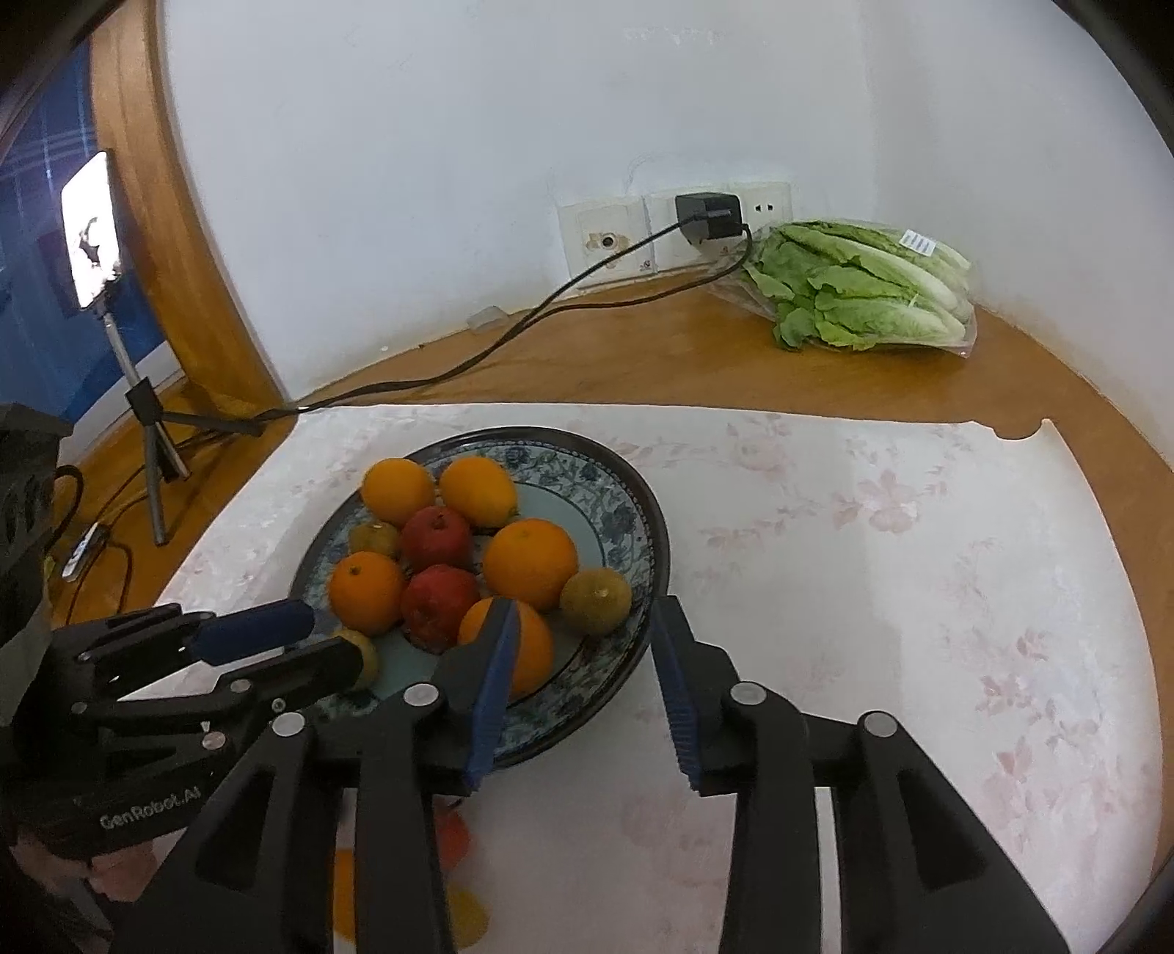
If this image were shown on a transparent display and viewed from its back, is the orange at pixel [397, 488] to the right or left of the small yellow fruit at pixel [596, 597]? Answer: right
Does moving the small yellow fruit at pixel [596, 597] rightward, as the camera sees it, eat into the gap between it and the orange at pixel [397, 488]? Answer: no
